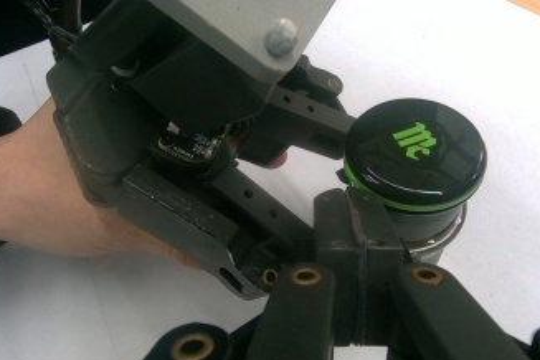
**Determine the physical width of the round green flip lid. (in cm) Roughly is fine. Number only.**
4

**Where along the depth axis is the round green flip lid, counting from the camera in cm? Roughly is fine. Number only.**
10

